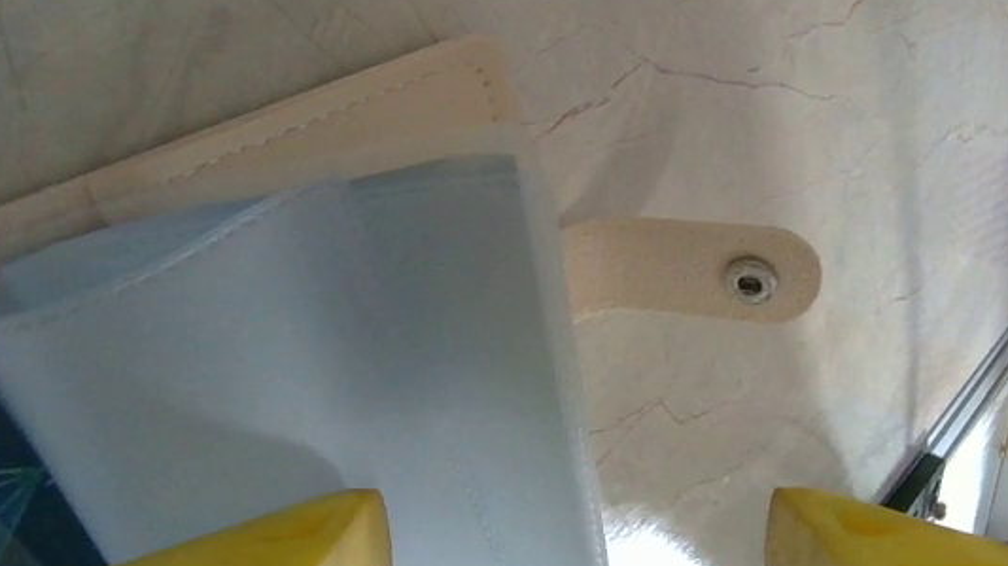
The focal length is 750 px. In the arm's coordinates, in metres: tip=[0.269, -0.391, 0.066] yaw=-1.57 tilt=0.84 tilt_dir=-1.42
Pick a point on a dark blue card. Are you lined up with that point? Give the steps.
Dark blue card: at (10, 519)
Where the gripper would land if lowered straight down: (368, 403)
Error right in the image ≈ -0.049 m
Error up in the image ≈ 0.011 m, after correcting for the viewing angle (in raw pixels, the point is below the landing spot)
Image right, in the arm's axes = (cos(yaw), sin(yaw)) = (cos(-1.57), sin(-1.57)) = (0.001, -1.000)
Image up, in the arm's axes = (-sin(yaw), cos(yaw)) = (1.000, 0.001)
Move = error right × image right + error up × image up = -0.049 × (0.001, -1.000) + 0.011 × (1.000, 0.001) = (0.011, 0.049) m
Goal = tip + move = (0.269, -0.391) + (0.011, 0.049) = (0.280, -0.342) m
Distance to move = √(0.011² + 0.049²) = 0.050 m
Lined up (within 0.02 m)? 0.050 ≥ 0.02, so no
